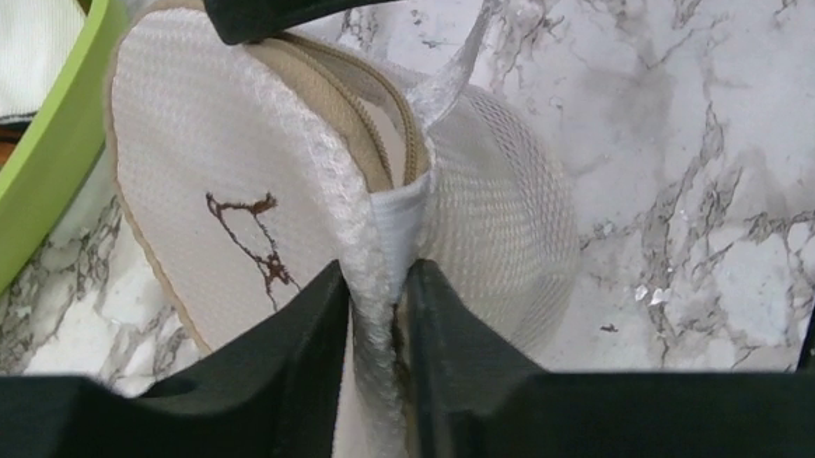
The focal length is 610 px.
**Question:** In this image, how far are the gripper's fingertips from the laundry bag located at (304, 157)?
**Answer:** About 3.7cm.

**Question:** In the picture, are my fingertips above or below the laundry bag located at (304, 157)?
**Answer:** Below.

